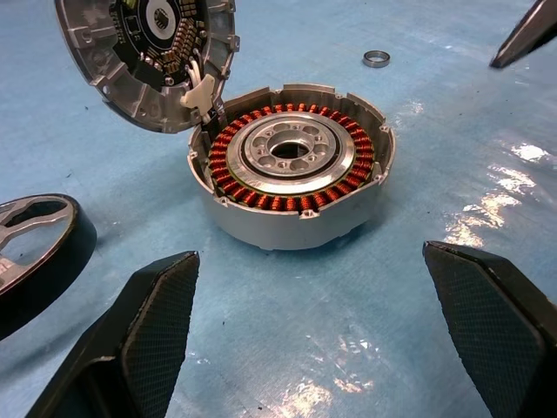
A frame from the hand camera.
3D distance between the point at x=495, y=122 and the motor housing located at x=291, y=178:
15.8 cm
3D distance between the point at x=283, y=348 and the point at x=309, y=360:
1.1 cm
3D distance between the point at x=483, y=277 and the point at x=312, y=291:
8.5 cm
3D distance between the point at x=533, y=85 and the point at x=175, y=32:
24.8 cm
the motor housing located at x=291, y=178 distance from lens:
14.8 cm
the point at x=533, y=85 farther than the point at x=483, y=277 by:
17.0 cm
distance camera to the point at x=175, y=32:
14.9 cm
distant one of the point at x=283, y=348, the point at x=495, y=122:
The point at x=495, y=122
